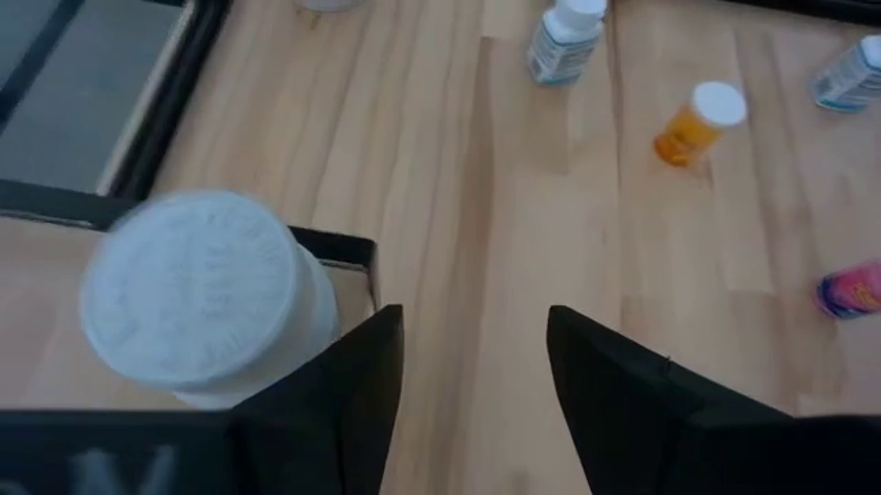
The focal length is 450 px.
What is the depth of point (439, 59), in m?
0.435
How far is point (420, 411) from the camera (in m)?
0.313
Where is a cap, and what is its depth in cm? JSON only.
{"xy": [190, 290], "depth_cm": 9.2}
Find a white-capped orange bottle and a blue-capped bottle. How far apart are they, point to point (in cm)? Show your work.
White-capped orange bottle: pixel (713, 110), depth ≈ 35.7 cm
Blue-capped bottle: pixel (570, 26), depth ≈ 37.5 cm
Gap across the image ≈ 13.5 cm
Depth gap = 37.5 - 35.7 = 1.8 cm
Total distance = √(gap across the image² + depth gap²) = √(13.5² + 1.8²) = 13.6 cm
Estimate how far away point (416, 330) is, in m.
0.334
